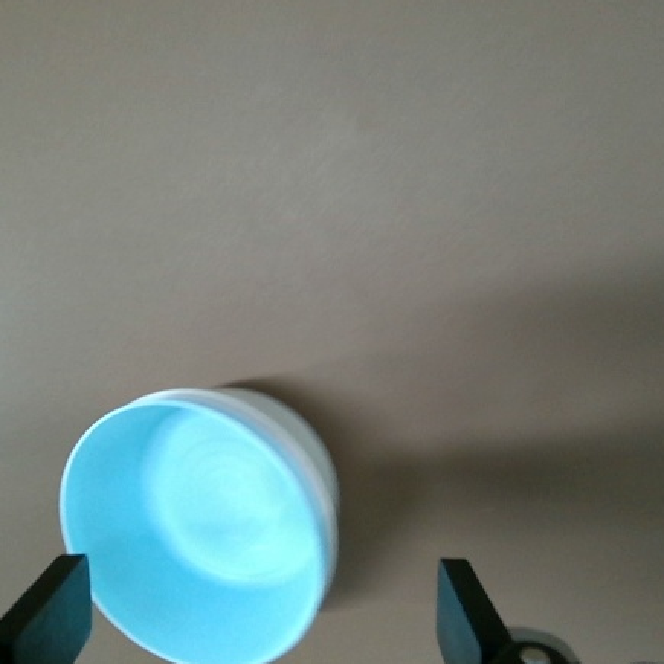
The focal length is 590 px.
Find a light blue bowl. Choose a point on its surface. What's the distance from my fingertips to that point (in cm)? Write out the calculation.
Where the fingertips would meet: pixel (270, 571), depth ≈ 16.4 cm
Light blue bowl: pixel (199, 492), depth ≈ 28.3 cm
Ahead = object depth - fingertip depth = 28.3 - 16.4 = 11.9 cm
Right of the fingertips ≈ -4.2 cm
Down from the fingertips ≈ 0.5 cm
Total distance = sqrt(ahead^2 + right^2 + down^2) = sqrt(11.9^2 + (-4.2)^2 + 0.5^2) = 12.6 cm
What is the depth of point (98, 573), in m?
0.259
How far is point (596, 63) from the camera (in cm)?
21.4
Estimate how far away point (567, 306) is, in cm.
23.4
